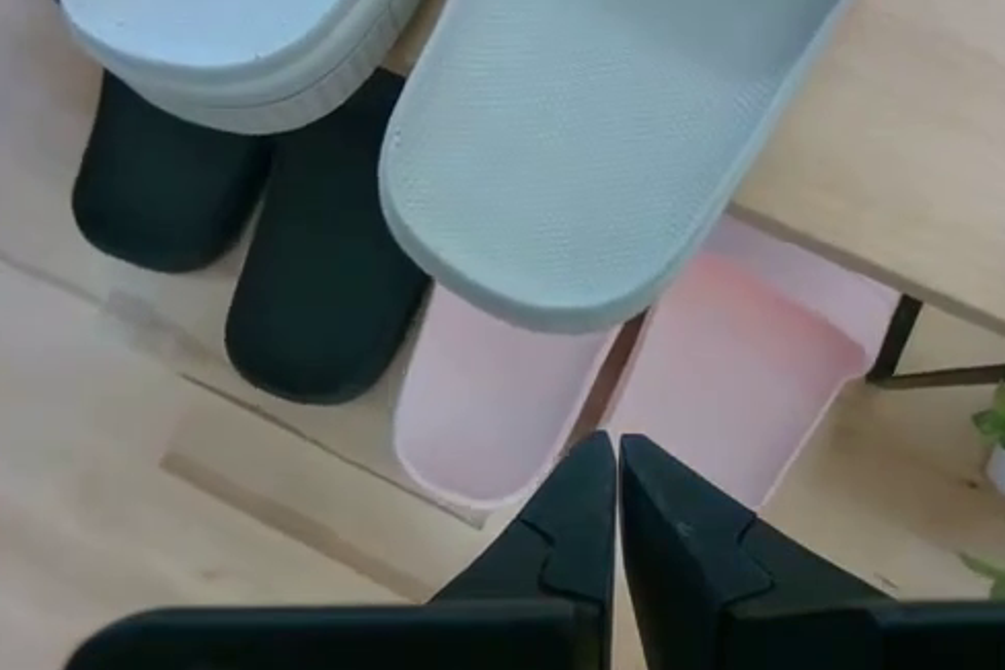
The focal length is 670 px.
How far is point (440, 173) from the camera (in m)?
0.155
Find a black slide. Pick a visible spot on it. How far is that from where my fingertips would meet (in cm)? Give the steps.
Where the fingertips would meet: pixel (632, 463), depth ~ 10.9 cm
Black slide: pixel (169, 181), depth ~ 30.8 cm
Forward = object depth - fingertip depth = 30.8 - 10.9 = 19.9 cm
Right of the fingertips ~ -19.5 cm
Down from the fingertips ~ -9.7 cm
Straight-line distance = sqrt(forward**2 + right**2 + down**2) = sqrt(19.9**2 + (-19.5)**2 + (-9.7)**2) = 29.5 cm
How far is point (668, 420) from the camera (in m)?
0.293
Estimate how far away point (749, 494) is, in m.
0.299
